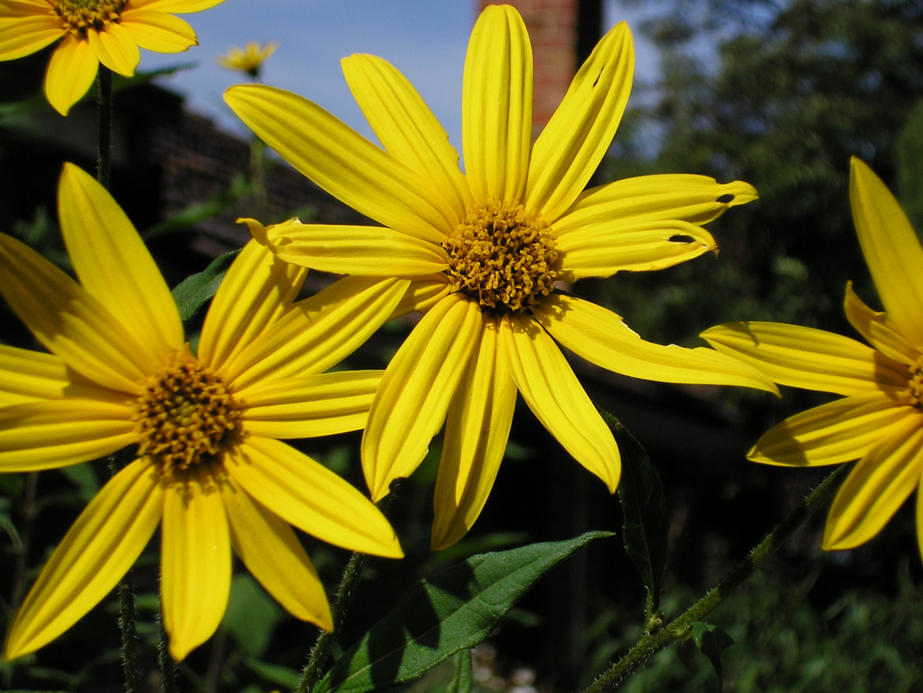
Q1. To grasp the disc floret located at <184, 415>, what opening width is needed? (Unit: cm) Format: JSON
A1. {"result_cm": 1.4}

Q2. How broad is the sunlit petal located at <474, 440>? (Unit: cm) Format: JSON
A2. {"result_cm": 0.8}

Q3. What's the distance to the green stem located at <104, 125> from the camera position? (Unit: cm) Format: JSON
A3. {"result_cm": 19.0}

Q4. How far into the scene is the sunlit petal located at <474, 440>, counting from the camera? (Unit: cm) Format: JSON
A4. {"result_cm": 17.0}

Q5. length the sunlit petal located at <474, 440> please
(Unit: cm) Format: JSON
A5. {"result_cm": 3.2}

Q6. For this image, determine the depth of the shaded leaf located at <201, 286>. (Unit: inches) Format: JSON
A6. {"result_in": 7.4}

